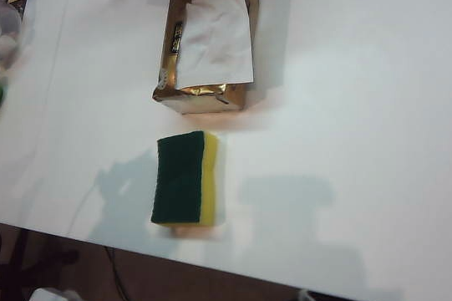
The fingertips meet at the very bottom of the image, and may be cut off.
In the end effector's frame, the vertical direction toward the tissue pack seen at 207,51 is down.
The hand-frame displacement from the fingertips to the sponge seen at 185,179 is 4.4 centimeters left, 16.6 centimeters down and 27.9 centimeters forward.
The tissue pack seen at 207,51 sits 33.6 centimeters from the gripper's fingertips.
